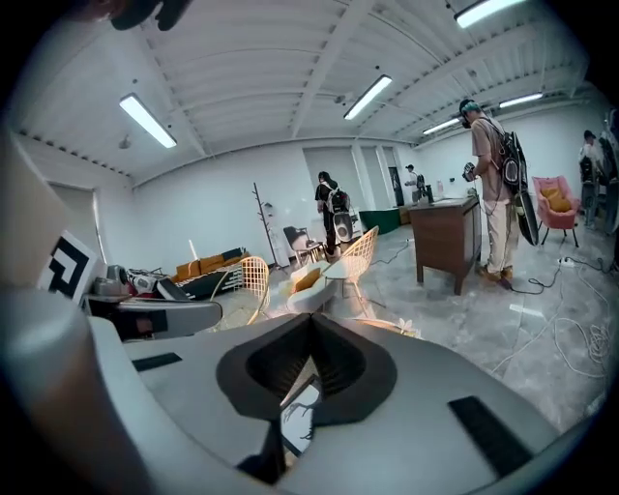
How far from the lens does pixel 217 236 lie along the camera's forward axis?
2743 millimetres

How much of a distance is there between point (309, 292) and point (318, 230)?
2.330 metres

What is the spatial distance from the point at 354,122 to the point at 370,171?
1456 mm

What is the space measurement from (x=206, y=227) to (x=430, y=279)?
3.748m

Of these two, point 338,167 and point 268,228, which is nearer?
point 268,228

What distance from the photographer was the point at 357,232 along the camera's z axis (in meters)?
3.236

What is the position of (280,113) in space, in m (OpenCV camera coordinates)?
(-0.563, -2.360, 2.138)

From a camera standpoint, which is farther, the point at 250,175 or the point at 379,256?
the point at 250,175

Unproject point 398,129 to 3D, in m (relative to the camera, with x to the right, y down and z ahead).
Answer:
(2.651, -3.402, 3.335)

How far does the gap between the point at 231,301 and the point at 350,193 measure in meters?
3.585

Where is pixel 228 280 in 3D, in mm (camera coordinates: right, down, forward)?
(-1390, 659, 2245)

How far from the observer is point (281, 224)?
3.135 meters

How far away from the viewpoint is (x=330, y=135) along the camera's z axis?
310.8 cm

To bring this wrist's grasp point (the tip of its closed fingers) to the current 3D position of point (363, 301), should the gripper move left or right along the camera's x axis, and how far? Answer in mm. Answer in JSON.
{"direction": "right", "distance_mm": 508}

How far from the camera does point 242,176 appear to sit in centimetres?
279.1

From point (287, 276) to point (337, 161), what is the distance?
309.5 centimetres

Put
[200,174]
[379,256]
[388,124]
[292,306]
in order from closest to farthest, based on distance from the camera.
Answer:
[292,306], [379,256], [200,174], [388,124]

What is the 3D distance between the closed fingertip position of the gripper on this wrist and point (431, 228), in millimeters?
1368

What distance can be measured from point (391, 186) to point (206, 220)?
499.9 cm

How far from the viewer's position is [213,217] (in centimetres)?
268.8

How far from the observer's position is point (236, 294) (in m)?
2.113

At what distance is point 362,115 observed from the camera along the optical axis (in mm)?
2631

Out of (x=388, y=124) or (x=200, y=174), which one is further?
(x=388, y=124)

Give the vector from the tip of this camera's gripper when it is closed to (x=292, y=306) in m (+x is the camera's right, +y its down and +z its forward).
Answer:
(-0.137, 0.465, 0.995)

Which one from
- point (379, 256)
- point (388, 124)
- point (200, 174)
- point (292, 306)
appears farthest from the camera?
point (388, 124)

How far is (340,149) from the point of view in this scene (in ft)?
11.604

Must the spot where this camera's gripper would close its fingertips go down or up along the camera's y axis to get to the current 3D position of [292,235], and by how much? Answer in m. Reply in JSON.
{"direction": "up", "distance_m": 0.155}
